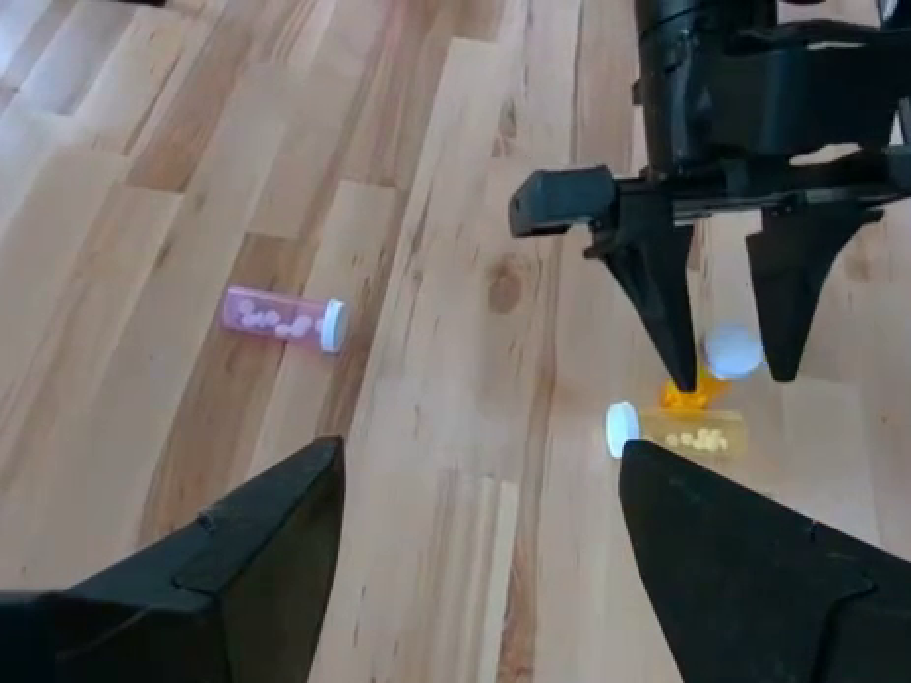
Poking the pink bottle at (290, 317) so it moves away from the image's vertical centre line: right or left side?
right
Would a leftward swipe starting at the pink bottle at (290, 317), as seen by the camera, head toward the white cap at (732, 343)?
no
